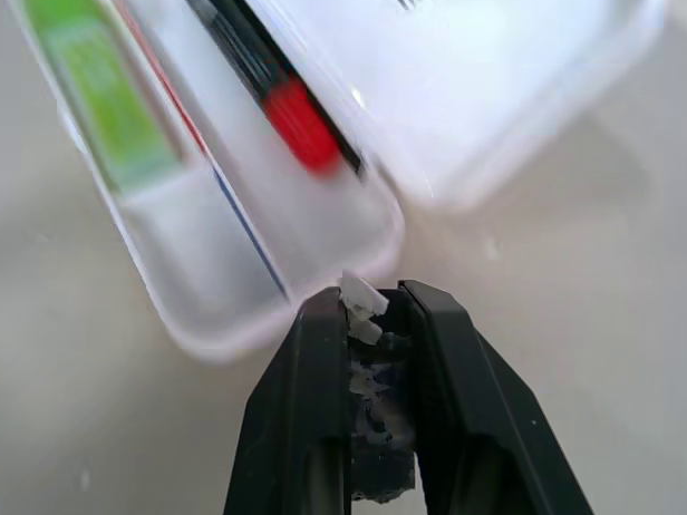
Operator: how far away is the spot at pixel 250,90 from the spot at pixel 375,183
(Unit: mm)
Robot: 63 mm
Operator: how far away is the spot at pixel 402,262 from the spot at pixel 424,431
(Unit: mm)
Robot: 97 mm
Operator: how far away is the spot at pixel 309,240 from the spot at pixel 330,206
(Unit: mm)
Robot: 16 mm
